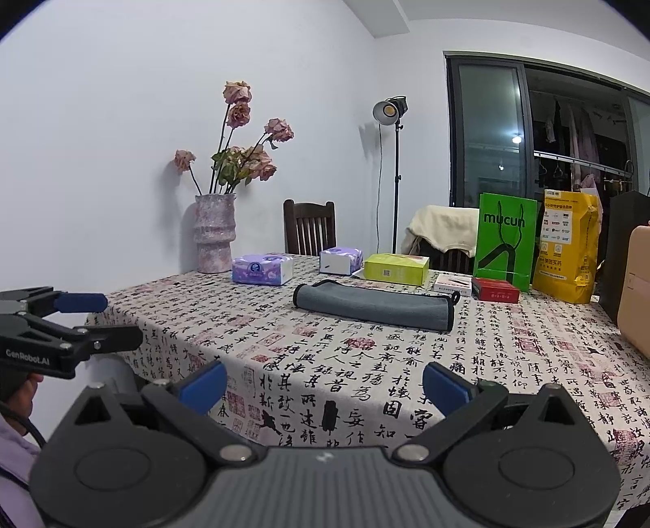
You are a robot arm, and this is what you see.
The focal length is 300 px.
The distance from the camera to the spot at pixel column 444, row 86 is 1825 millimeters.
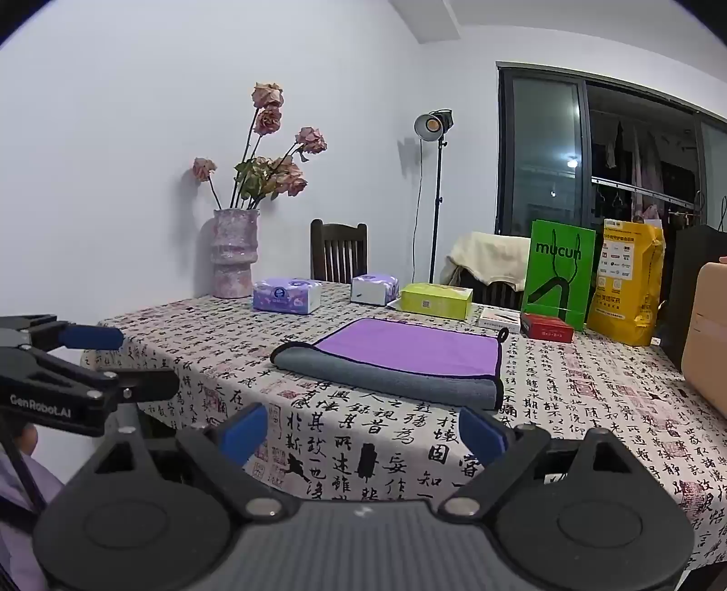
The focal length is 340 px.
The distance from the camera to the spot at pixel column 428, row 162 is 1970 millimeters.
